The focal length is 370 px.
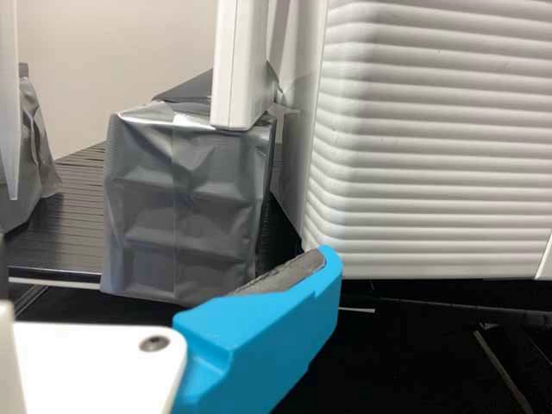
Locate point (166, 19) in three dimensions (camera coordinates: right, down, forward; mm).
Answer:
(-195, -336, 678)

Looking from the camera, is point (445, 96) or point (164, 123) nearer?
point (445, 96)

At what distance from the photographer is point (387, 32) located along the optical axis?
158 mm

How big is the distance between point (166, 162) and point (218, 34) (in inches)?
2.71

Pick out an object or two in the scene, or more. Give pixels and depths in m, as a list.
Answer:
- taped grey block (185, 216): 0.210 m

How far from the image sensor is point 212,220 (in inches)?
8.26

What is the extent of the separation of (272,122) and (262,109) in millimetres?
10

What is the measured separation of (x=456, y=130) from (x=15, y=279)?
0.29m

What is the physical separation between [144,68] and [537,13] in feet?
2.22

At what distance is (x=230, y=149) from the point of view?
7.64 inches

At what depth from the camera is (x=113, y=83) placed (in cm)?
72.7

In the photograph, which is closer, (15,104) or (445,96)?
(445,96)

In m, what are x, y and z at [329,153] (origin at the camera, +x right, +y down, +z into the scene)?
(0.027, -0.026, 0.184)

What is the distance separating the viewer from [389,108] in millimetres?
170

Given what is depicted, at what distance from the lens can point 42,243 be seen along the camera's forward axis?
0.976ft

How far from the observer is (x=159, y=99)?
0.24m

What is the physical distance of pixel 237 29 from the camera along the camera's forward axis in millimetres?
177

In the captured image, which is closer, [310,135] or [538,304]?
[310,135]
